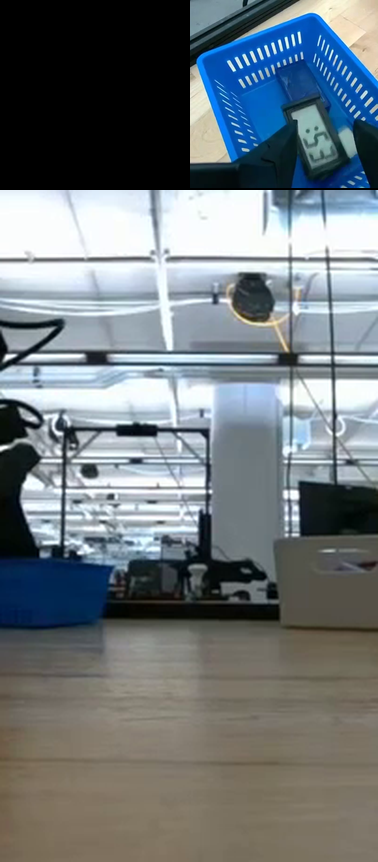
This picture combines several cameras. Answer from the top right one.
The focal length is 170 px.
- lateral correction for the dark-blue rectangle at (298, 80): left
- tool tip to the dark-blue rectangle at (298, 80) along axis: 0.072 m
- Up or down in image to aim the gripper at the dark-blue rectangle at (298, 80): up
